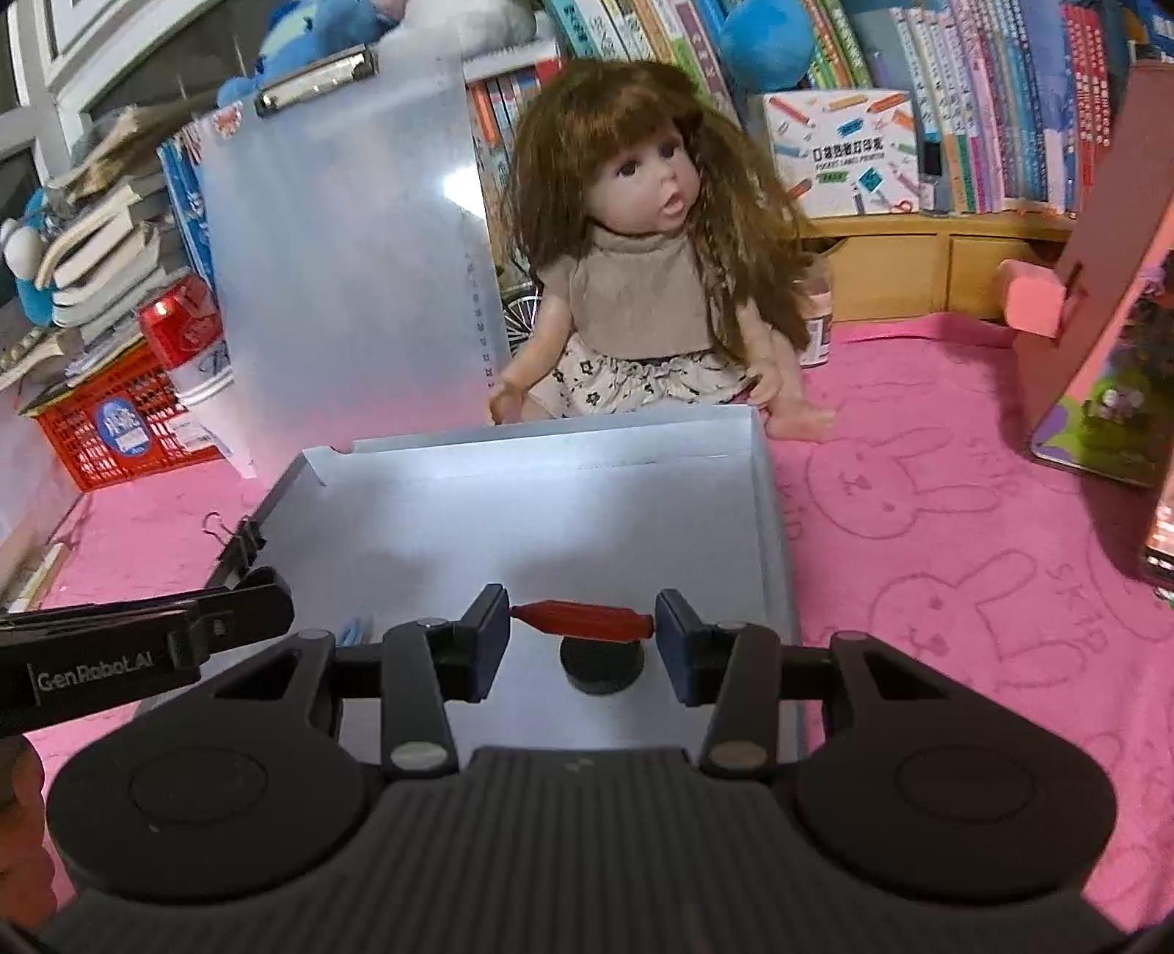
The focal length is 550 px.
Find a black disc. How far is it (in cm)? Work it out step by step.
Pixel: (596, 667)
Opposite edges: (561, 664), (642, 670)
Size in pixels = √((642 − 561)² + (670 − 664)²) = 81 px
Physical size ≈ 3.3 cm
Depth = focal length × physical size / size in pixels = 550 × 3.3 / 81 = 22.4 cm
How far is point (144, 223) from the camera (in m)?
0.318
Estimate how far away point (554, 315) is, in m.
0.342
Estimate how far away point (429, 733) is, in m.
0.061
